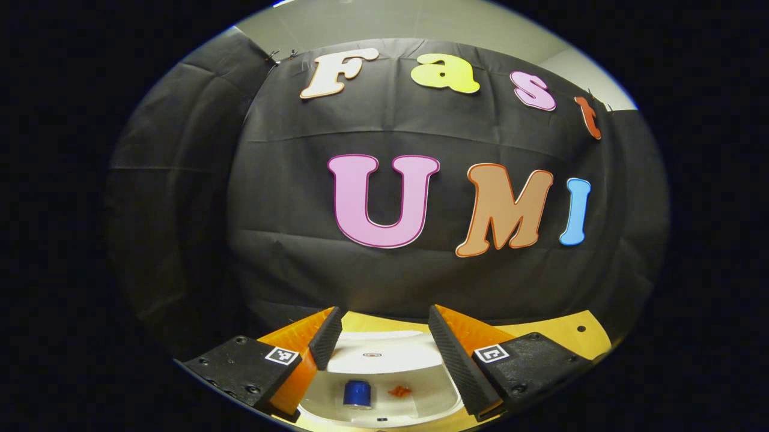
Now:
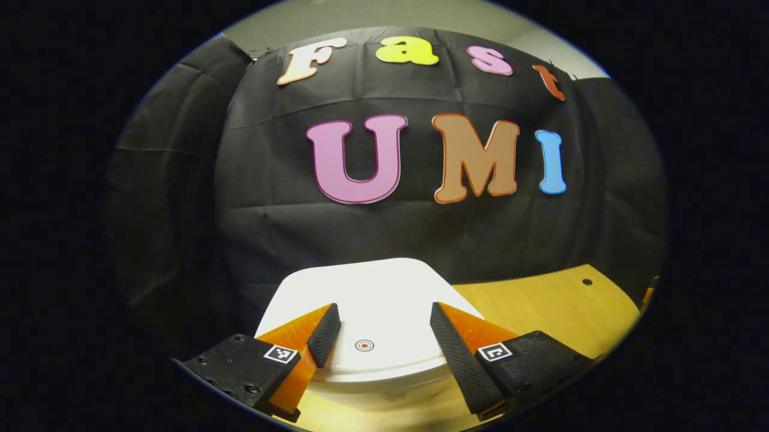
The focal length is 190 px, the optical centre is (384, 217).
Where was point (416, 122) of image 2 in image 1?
[448, 166]
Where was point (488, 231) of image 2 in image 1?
[500, 281]
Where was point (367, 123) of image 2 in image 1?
[396, 163]
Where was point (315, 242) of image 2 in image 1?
[328, 276]
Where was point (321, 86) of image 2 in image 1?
[348, 107]
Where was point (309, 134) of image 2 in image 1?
[331, 165]
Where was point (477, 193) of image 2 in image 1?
[498, 247]
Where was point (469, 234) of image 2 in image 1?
[482, 284]
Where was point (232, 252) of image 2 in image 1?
[242, 271]
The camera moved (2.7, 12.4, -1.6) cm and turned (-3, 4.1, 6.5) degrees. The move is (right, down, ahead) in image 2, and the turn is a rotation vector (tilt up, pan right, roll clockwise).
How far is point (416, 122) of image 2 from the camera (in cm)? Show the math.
Same point in image 1: (448, 166)
Lens distortion: too large to triangulate
Estimated depth ≈ 49.5 cm
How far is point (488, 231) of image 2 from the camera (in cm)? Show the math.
Same point in image 1: (500, 281)
Lens distortion: too large to triangulate
Estimated depth ≈ 59.3 cm
